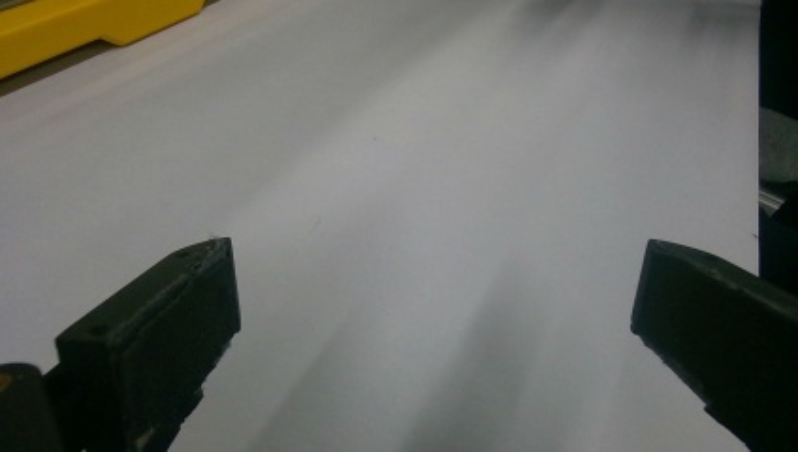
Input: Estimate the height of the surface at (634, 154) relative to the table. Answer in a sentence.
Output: Its height is 0 in.
